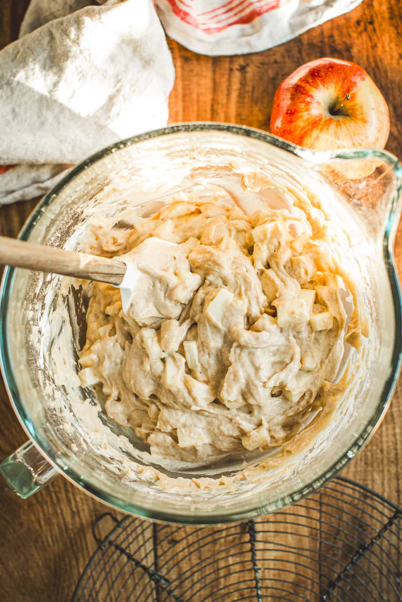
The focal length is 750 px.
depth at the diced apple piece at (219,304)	443 mm
